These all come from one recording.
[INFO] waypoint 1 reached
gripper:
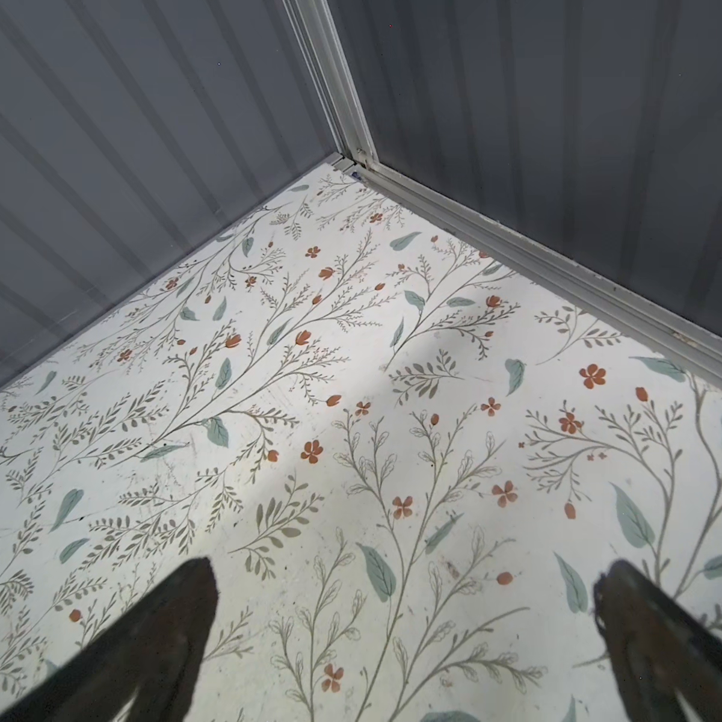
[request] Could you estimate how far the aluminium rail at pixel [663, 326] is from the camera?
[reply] 303 millimeters.
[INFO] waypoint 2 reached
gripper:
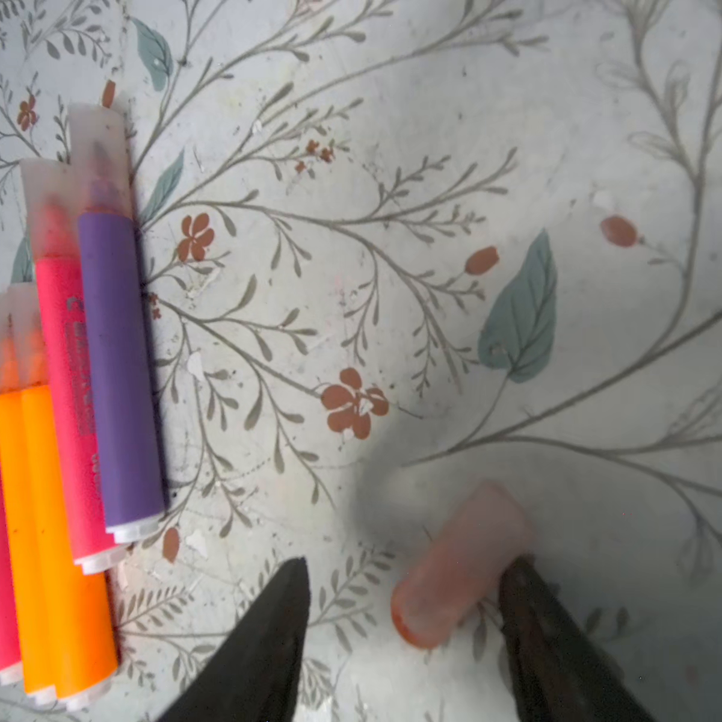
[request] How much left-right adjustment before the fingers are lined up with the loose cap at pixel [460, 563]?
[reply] Right: 14 millimeters.
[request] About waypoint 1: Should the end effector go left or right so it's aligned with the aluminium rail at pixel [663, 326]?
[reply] Right.
